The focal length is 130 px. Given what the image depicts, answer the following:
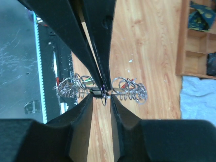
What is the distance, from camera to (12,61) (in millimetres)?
495

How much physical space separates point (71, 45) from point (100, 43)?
2.1 cm

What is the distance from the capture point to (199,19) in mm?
502

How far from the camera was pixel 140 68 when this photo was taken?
1.708ft

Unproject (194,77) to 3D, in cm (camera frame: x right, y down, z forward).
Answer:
(33.0, -1.1, 49.3)

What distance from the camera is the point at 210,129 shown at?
3.2cm

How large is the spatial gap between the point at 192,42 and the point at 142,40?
0.692 feet

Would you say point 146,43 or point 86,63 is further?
point 146,43

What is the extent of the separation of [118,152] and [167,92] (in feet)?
1.663

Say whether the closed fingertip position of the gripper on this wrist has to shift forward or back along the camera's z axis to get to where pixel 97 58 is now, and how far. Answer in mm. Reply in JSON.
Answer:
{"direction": "back", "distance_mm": 38}

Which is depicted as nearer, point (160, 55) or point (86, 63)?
point (86, 63)

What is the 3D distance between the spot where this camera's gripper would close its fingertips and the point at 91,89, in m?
0.017

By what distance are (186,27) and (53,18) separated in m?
0.562

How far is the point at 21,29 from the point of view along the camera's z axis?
0.509 meters

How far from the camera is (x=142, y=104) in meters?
0.506

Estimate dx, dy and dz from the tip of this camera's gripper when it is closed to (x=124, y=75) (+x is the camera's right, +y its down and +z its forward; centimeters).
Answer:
(7.4, -3.9, 36.6)

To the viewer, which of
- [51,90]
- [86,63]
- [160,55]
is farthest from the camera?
[160,55]

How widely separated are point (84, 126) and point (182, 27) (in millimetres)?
583

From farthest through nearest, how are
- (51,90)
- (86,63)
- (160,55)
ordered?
(160,55), (51,90), (86,63)

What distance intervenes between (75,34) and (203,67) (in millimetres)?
560

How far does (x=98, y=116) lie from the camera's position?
0.495 m

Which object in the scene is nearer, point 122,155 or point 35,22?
point 122,155

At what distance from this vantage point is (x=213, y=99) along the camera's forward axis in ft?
1.624

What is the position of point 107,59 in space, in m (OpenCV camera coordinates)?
(0.000, -0.018, 0.114)

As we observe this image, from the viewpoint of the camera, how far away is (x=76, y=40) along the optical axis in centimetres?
9.1

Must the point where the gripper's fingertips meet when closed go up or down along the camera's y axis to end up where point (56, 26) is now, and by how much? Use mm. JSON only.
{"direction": "up", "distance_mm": 51}

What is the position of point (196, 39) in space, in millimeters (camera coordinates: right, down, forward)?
(370, -169, 539)
